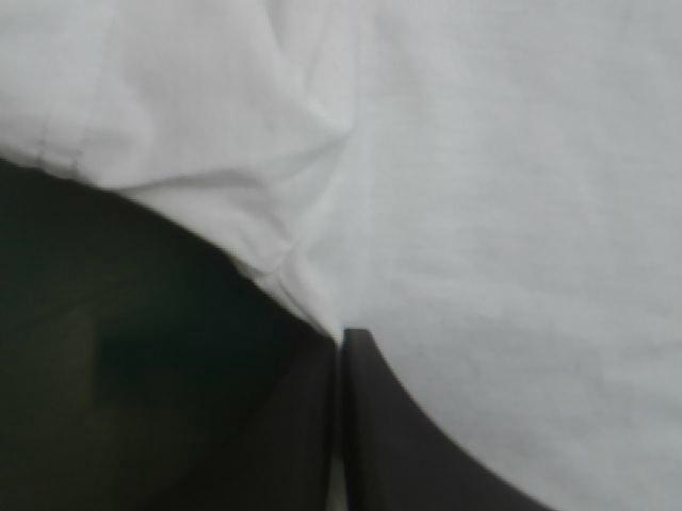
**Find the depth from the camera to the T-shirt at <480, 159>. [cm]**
Roughly 13.1 centimetres.

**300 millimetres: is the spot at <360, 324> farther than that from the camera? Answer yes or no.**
No.

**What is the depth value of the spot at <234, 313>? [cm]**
Roughly 11.6 centimetres.

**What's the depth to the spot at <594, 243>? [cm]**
Roughly 13.5 centimetres.

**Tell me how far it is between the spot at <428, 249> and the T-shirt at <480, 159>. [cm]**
Roughly 2.7 centimetres.

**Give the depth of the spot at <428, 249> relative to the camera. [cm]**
Roughly 12.6 centimetres.

